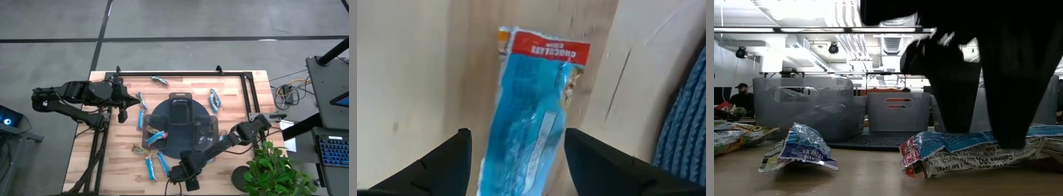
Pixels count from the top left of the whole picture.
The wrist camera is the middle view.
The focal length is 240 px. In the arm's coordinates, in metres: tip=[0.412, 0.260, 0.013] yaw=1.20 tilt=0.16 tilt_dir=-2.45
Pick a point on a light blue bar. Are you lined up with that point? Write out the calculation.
Light blue bar: at (525, 134)
Where the gripper would land: (524, 141)
Offset right in the picture ~ 0.002 m
Offset up in the picture ~ 0.007 m
Picture right, in the arm's axes = (cos(yaw), sin(yaw)) = (cos(1.20), sin(1.20)) = (0.362, 0.932)
Picture up, in the arm's axes = (-sin(yaw), cos(yaw)) = (-0.932, 0.362)
Move = offset right * picture right + offset up * picture up = 0.002 * (0.362, 0.932) + 0.007 * (-0.932, 0.362) = (-0.006, 0.004) m
Goal = tip + move = (0.412, 0.260) + (-0.006, 0.004) = (0.406, 0.264) m
Distance to move = sqrt((-0.006)**2 + 0.004**2) = 0.007 m
Lined up (within 0.02 m)? 0.007 < 0.02, so yes
